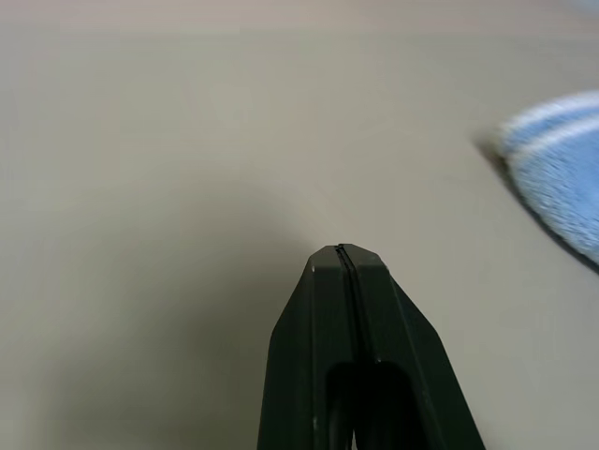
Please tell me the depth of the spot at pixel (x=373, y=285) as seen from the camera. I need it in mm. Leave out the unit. 69
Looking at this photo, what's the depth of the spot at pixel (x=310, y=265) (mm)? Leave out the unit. 76
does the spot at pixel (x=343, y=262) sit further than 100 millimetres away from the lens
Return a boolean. False
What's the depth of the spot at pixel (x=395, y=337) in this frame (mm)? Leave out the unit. 61
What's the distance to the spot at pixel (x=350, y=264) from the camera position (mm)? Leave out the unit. 76
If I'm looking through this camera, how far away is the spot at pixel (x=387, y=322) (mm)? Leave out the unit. 63
